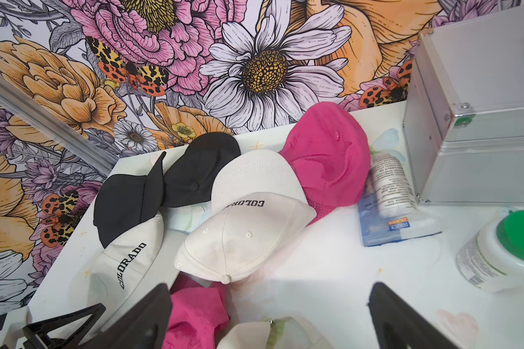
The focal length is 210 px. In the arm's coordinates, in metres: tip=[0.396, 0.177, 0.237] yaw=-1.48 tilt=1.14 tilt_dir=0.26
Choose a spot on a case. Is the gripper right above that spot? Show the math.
Case: at (489, 115)
Where the gripper would land: (332, 323)
Gap right in the image ≈ 0.178 m
Gap up in the image ≈ 0.134 m
Image right, in the arm's axes = (cos(yaw), sin(yaw)) = (cos(-1.48), sin(-1.48)) = (0.091, -0.996)
Image up, in the arm's axes = (-sin(yaw), cos(yaw)) = (0.996, 0.091)
Move = gap right · image right + gap up · image up = 0.178 · (0.091, -0.996) + 0.134 · (0.996, 0.091) = (0.150, -0.165) m
Goal = tip + move = (0.396, 0.177) + (0.150, -0.165) = (0.546, 0.012) m
Length of the move = √(0.150² + (-0.165)²) = 0.223 m
Lined up (within 0.02 m)? 0.223 ≥ 0.02, so no
